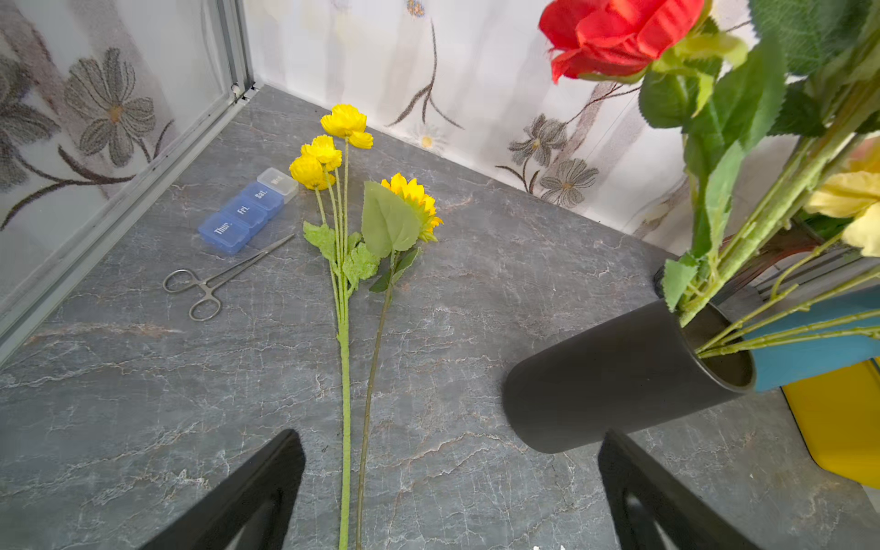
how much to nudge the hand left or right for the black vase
129 mm to the right

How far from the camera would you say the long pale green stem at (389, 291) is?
346 mm

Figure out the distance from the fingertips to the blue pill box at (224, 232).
333 mm

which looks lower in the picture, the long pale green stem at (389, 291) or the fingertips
the fingertips

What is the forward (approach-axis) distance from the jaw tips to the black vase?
105 mm

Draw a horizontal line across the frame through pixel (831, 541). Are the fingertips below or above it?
above

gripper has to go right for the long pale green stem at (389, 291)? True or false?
false

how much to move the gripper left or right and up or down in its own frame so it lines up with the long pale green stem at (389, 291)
64 mm to the left / 87 mm down

